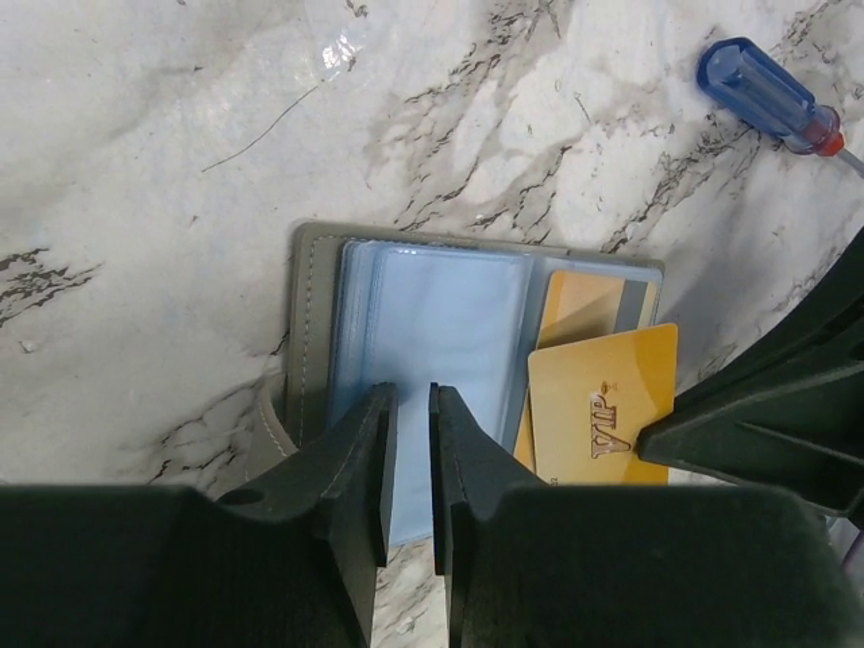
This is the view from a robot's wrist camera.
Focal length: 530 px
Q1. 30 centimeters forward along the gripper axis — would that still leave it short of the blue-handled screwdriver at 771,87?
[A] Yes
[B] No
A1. B

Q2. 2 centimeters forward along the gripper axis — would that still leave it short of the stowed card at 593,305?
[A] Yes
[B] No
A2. A

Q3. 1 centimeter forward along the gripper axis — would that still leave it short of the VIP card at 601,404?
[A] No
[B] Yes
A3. B

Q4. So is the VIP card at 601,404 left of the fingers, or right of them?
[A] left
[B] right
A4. B

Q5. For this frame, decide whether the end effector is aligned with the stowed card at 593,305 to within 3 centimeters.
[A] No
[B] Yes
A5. A

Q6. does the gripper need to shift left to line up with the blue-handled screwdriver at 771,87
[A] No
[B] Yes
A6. A

